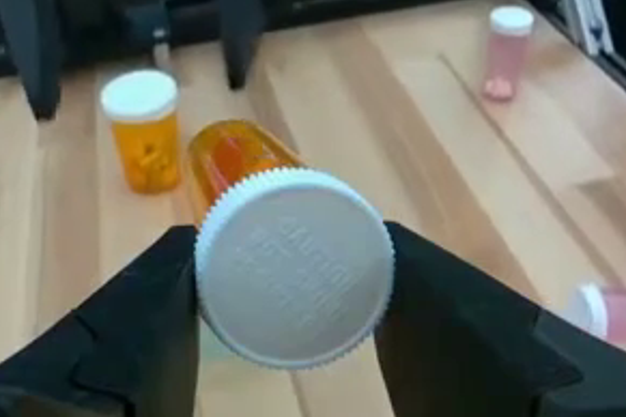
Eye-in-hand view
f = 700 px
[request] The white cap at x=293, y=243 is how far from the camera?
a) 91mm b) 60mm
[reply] a
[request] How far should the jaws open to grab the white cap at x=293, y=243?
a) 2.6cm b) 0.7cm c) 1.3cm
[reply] a
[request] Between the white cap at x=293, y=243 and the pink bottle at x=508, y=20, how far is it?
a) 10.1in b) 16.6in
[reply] b
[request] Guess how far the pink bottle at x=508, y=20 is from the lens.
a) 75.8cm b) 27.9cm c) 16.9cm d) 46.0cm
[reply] d
